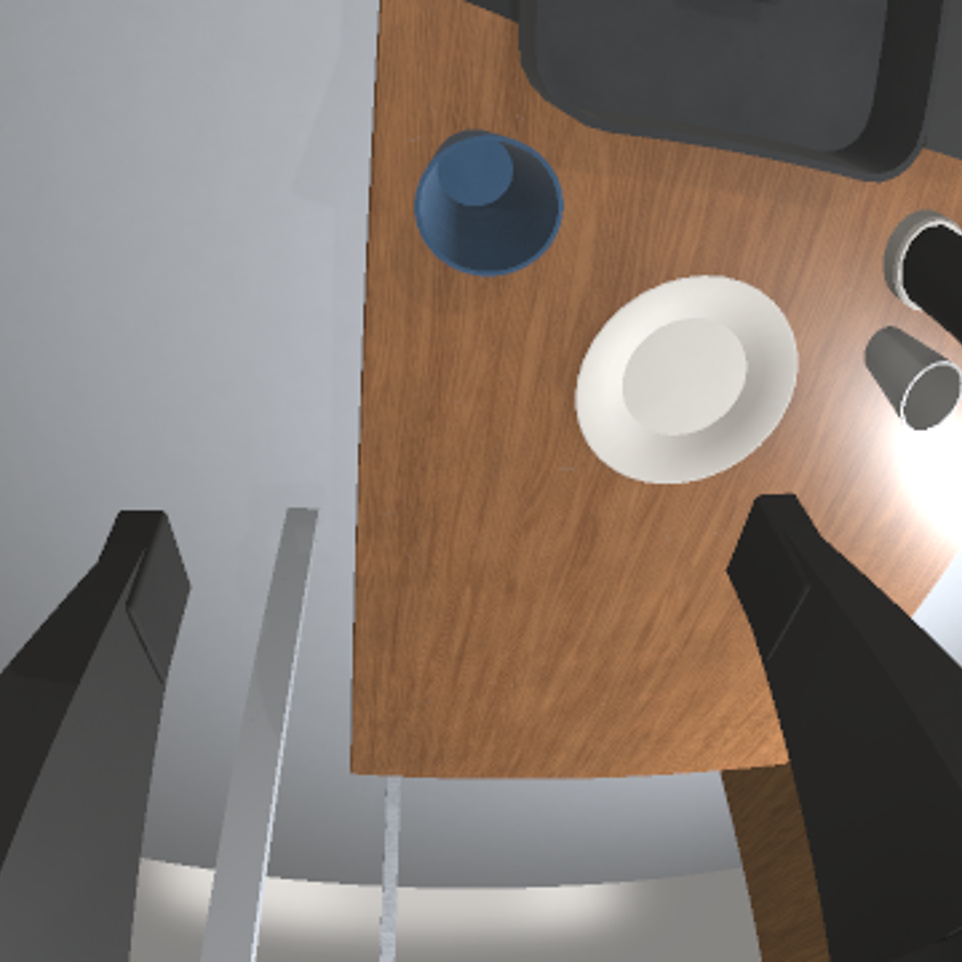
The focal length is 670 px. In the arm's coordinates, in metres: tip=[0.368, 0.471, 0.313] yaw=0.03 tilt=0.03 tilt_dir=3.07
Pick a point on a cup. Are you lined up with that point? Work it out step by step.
Cup: at (487, 204)
Where the gripper would land: (433, 167)
Error right in the image ~ 0.041 m
Error up in the image ~ -0.048 m
Image right, in the arm's axes = (cos(yaw), sin(yaw)) = (cos(0.03), sin(0.03)) = (1.000, 0.030)
Image up, in the arm's axes = (-sin(yaw), cos(yaw)) = (-0.030, 1.000)
Move = error right * image right + error up * image up = 0.041 * (1.000, 0.030) + (-0.048) * (-0.030, 1.000) = (0.042, -0.047) m
Target = tip + move = (0.368, 0.471) + (0.042, -0.047) = (0.410, 0.424) m
Distance to move = sqrt(0.042**2 + (-0.047)**2) = 0.063 m
Lined up (within 0.02 m)? 0.063 >= 0.02, so no
